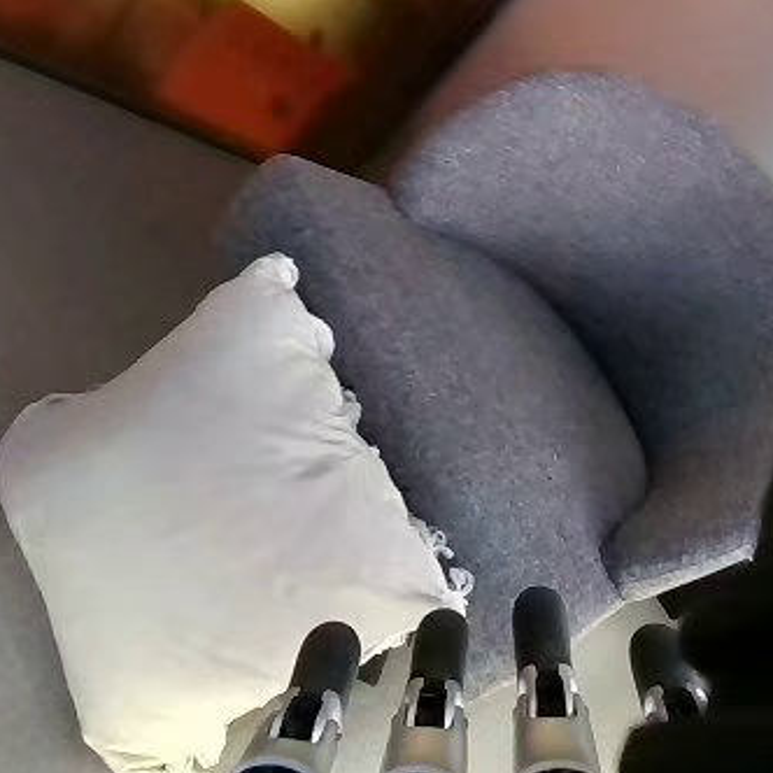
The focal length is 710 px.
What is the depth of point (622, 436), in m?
1.016
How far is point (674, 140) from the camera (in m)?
0.994
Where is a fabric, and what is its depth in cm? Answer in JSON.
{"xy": [203, 513], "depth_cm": 57.8}
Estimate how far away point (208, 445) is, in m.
0.589
